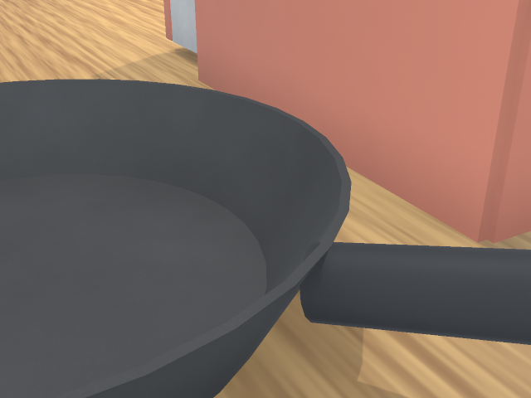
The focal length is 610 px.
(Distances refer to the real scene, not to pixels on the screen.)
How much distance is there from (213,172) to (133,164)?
0.151 ft

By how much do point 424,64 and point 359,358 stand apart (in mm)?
131

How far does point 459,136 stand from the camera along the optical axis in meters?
0.247

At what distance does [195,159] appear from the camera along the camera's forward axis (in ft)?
0.945

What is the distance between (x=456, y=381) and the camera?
0.178 metres

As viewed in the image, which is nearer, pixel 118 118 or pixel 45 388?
pixel 45 388

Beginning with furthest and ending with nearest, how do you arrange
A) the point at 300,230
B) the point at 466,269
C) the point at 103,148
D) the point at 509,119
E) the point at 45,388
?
1. the point at 103,148
2. the point at 509,119
3. the point at 300,230
4. the point at 45,388
5. the point at 466,269

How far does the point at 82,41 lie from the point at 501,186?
0.498 meters

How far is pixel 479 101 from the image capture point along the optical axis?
23.4 cm

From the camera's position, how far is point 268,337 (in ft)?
0.642

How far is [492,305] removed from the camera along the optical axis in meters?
0.135

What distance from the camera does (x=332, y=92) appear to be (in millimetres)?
321

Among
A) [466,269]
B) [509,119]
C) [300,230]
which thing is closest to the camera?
[466,269]

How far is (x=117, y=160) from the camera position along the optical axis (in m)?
0.303

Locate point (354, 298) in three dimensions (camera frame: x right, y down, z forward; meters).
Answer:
(0.022, 0.024, 0.150)

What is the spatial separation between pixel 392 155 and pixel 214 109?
0.086 meters

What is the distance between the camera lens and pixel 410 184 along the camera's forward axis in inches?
11.05

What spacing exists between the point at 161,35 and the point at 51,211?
16.66 inches

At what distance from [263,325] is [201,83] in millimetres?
351

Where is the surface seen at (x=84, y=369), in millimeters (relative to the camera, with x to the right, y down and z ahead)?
(-52, 49, 177)

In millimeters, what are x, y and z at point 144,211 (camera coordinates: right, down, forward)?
(-53, 6, 267)

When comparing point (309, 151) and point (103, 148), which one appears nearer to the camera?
point (309, 151)
